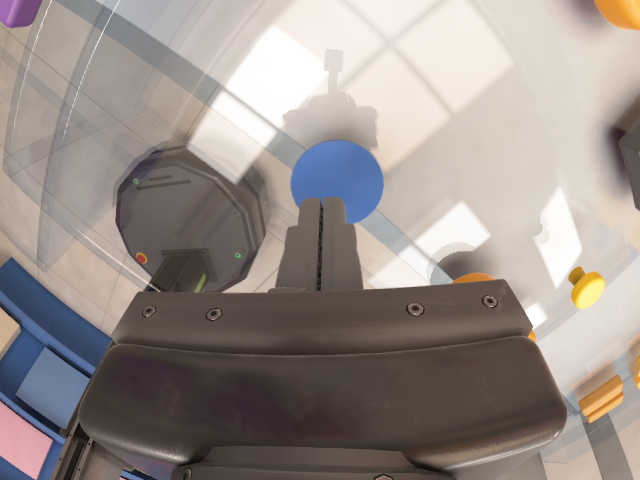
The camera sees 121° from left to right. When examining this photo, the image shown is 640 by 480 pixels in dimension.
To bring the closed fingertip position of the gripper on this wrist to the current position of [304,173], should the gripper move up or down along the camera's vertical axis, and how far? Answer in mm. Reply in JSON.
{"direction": "up", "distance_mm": 32}

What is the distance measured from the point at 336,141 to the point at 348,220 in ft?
0.199

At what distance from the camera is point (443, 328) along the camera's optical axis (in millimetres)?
64

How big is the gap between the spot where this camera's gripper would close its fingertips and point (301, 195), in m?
0.057

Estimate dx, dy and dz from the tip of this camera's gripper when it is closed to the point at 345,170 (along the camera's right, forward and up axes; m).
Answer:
(0.016, 0.041, 0.033)

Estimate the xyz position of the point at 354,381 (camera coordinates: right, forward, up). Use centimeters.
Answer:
(0.7, 5.4, -2.7)

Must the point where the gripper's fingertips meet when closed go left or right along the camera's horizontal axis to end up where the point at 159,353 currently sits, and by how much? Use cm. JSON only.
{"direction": "left", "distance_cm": 4.0}

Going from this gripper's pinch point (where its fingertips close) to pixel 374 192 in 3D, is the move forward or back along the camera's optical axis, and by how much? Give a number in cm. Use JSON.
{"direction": "forward", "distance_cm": 4.9}

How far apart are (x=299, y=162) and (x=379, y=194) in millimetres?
61

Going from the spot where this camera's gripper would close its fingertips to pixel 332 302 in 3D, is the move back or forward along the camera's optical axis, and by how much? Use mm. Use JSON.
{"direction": "back", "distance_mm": 89}

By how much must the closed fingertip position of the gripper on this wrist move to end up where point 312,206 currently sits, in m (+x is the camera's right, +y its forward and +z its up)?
(-0.005, -0.016, 0.002)

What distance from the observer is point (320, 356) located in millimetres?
62

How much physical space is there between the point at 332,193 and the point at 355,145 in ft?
0.127

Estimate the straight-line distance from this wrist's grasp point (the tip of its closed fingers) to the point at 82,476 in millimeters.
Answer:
638

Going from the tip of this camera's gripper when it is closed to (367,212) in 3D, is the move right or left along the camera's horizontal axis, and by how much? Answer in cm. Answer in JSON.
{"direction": "right", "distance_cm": 3.3}

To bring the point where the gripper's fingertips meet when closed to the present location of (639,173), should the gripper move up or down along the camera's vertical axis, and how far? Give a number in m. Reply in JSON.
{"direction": "up", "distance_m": 0.049}

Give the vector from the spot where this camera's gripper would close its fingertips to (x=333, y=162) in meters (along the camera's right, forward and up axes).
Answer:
(0.007, 0.038, 0.038)

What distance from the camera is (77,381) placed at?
4.127 feet

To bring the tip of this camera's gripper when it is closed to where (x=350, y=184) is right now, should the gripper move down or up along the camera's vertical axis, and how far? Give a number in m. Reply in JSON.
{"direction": "up", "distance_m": 0.025}

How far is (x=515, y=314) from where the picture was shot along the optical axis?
64 millimetres
